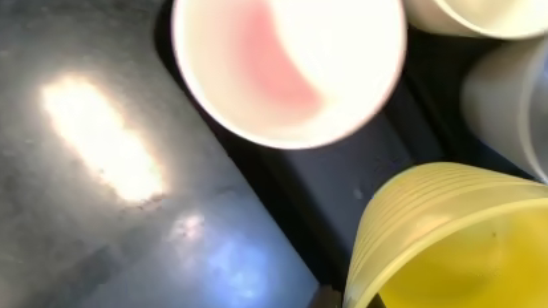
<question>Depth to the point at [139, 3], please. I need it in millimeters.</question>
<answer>229</answer>
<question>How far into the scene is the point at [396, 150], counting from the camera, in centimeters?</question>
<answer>23.4</answer>
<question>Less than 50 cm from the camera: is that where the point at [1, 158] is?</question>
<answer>yep</answer>
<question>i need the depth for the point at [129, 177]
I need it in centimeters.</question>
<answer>24.0</answer>
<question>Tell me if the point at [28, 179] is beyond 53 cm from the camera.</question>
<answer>nope</answer>
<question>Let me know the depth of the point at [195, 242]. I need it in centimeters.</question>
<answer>24.4</answer>
